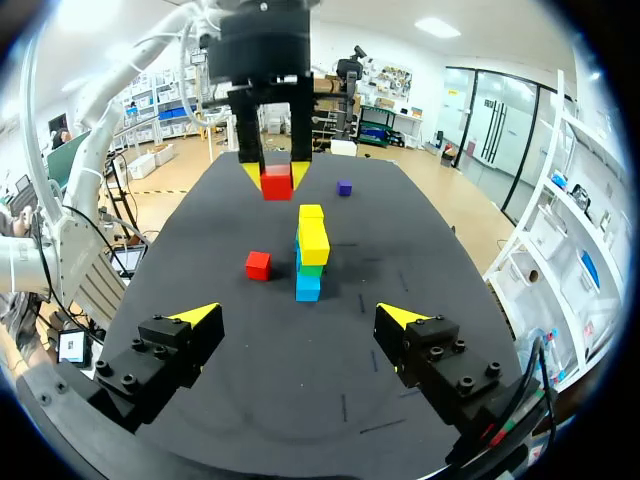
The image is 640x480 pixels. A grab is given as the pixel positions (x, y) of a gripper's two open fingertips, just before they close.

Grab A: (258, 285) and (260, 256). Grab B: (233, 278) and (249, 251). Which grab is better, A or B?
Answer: A

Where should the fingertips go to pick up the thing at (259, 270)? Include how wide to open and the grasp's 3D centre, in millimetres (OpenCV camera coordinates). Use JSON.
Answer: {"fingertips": [[243, 267], [276, 273]], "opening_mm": 53, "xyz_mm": [-71, 57, 314]}

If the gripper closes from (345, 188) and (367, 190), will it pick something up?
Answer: No

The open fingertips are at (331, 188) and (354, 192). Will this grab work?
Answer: Yes

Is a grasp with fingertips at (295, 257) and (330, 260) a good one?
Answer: Yes

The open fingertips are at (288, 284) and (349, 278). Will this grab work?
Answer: No

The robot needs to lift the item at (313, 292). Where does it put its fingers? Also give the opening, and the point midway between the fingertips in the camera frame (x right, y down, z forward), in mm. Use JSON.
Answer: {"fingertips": [[289, 248], [330, 233]], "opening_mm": 69, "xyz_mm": [6, 11, 296]}

